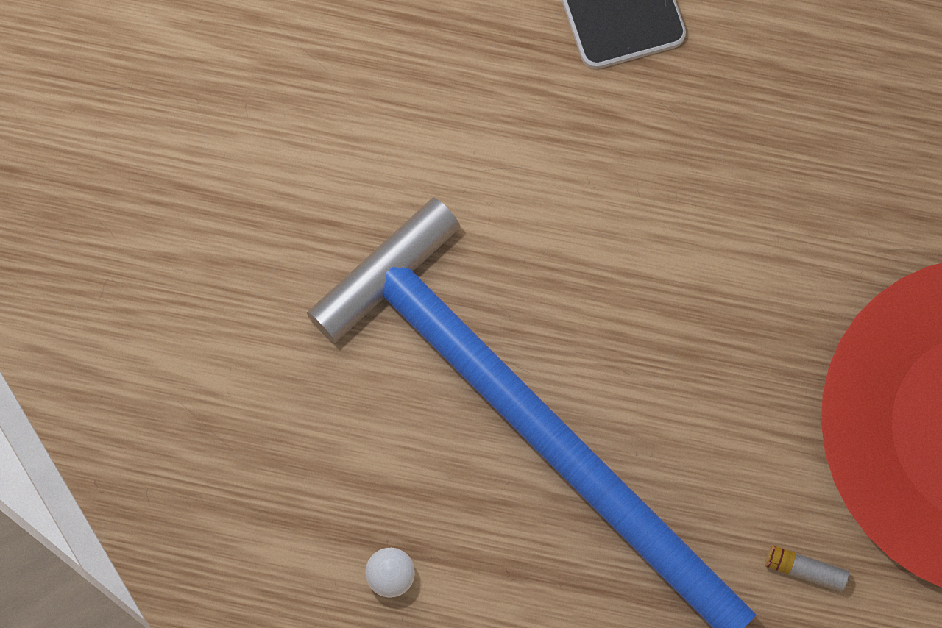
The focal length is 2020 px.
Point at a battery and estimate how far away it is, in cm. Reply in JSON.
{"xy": [806, 568], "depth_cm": 124.1}
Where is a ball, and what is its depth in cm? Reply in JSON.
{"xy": [390, 572], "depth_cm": 121.9}
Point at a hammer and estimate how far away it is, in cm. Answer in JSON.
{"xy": [518, 404], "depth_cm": 125.3}
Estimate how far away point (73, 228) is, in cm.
130.4
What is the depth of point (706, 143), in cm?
132.7
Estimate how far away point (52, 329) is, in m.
1.286
